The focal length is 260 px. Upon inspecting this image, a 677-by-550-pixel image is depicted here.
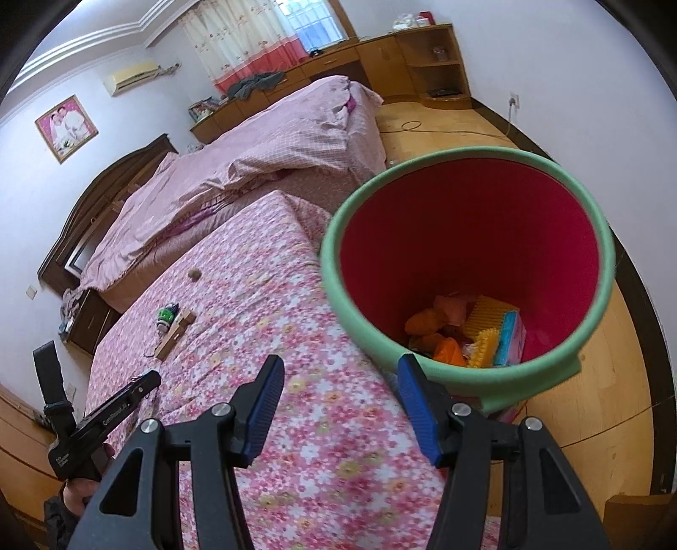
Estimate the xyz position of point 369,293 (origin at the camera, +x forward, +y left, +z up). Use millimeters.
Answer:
(260, -30, 0)

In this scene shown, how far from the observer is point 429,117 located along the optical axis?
65.47 inches

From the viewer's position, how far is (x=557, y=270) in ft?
0.67

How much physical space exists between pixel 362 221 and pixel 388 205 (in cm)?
4.1

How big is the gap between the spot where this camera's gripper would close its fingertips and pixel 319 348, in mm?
51

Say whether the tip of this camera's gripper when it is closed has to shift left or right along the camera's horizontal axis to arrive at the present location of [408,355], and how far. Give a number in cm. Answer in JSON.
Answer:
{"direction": "right", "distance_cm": 2.9}

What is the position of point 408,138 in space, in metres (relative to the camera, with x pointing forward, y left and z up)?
(1.521, -0.478, 1.079)

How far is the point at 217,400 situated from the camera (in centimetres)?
18.7

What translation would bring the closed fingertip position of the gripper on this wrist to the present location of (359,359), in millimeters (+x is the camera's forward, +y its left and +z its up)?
(36, -12, -6)

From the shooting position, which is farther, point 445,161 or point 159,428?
point 445,161

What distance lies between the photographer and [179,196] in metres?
0.83

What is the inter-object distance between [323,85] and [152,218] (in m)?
1.28

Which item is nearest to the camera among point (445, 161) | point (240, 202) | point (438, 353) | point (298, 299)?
point (298, 299)

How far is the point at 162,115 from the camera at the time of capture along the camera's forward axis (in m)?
2.04

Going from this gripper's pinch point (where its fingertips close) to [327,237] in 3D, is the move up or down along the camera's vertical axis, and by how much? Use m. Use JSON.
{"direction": "up", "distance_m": 0.083}

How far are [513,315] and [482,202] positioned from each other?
158 mm

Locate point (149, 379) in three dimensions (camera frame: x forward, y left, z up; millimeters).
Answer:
(219, 209, -94)

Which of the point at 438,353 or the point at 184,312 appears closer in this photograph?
the point at 184,312

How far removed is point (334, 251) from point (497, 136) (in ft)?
5.68

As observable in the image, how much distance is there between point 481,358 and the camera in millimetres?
254

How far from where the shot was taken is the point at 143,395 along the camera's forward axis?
20.1cm

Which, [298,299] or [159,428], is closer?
[159,428]

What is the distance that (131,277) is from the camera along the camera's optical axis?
101.4cm

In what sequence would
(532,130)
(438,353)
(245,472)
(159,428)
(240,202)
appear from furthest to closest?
(532,130) > (240,202) > (438,353) > (245,472) > (159,428)

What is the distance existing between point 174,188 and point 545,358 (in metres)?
1.80

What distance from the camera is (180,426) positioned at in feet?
0.22

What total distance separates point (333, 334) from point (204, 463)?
0.444ft
